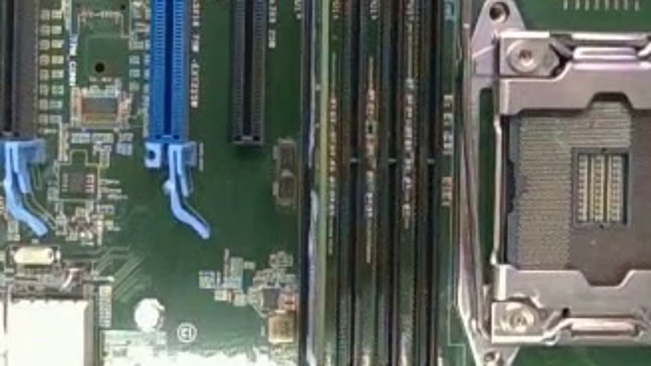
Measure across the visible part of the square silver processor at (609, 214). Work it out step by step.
Real size ~ 8.2 cm
Endpoints: (608, 342), (611, 34)
Size in the image = sqrt((611 - 608)**2 + (342 - 34)**2) = 308 px
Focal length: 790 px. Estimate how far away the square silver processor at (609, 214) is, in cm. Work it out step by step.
Distance from the camera = focal length * real size / size in the image = 790 * 8.2 / 308 = 21.0 cm
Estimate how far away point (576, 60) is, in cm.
20.5
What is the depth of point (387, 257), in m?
0.211
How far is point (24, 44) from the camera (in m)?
0.207
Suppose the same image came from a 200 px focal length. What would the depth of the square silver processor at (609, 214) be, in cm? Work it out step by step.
Distance from the camera = focal length * real size / size in the image = 200 * 8.2 / 308 = 5.3 cm
